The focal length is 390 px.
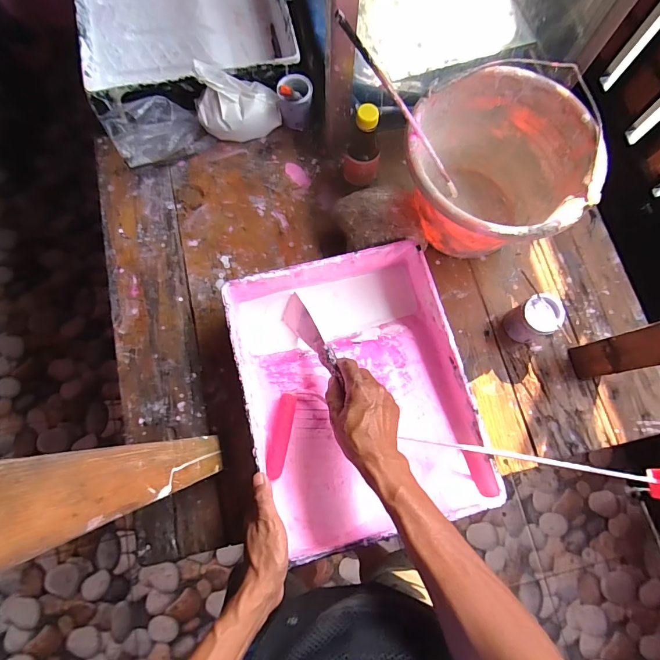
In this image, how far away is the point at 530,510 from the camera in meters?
1.229

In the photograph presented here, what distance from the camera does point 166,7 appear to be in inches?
27.42

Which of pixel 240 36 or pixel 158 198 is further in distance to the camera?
pixel 240 36

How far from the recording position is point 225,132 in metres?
0.647

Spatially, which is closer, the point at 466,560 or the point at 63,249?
the point at 466,560

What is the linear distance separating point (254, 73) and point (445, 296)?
0.486 m

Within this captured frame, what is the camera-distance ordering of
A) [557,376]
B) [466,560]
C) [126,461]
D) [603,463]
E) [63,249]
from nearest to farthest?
[126,461] < [466,560] < [557,376] < [603,463] < [63,249]

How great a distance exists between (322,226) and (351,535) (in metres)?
0.446

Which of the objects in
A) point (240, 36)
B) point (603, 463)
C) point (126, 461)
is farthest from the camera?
point (603, 463)

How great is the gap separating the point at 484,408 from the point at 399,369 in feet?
0.484

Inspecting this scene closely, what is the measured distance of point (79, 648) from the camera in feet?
3.653

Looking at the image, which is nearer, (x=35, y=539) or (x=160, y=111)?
(x=35, y=539)

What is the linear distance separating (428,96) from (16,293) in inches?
61.05

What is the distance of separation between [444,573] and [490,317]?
1.255ft

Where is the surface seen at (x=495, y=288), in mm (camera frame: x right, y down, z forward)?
(262, -66, 610)

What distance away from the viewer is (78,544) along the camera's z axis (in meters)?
1.203

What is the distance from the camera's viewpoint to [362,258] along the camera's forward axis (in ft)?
1.761

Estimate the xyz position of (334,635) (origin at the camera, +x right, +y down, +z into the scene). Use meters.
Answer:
(0.004, 0.287, 0.363)

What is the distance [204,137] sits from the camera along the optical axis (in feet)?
2.174

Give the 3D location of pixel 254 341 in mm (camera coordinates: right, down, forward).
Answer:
(-110, 16, 561)

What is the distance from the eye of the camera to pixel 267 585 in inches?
14.94

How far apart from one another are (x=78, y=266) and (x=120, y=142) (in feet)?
3.877

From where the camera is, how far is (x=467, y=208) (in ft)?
2.106
